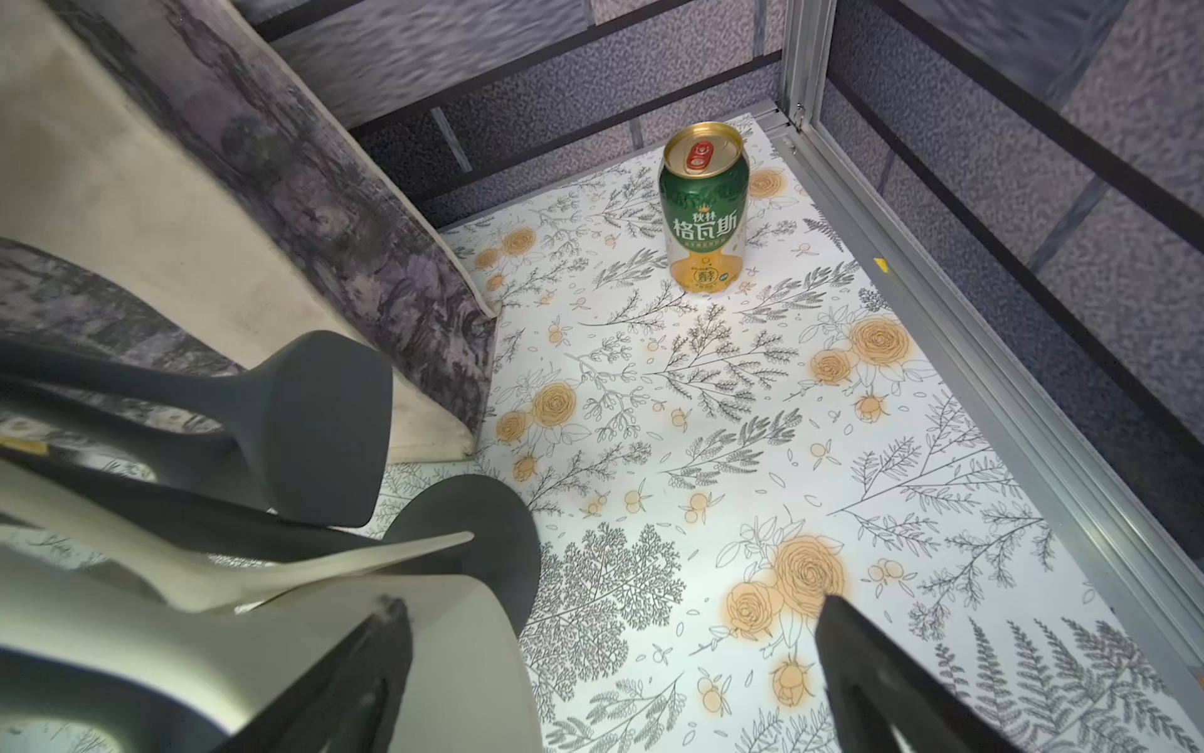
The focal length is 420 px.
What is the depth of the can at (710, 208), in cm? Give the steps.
Physical size ≈ 6.0 cm
Opposite edges: (662, 208), (745, 208)
Apparent size = 745 - 662 = 83 px
Distance = focal length * physical size / apparent size = 420 * 6.0 / 83 = 30.4 cm
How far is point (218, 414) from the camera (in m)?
0.163
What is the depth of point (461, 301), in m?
0.387
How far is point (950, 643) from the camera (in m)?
0.235
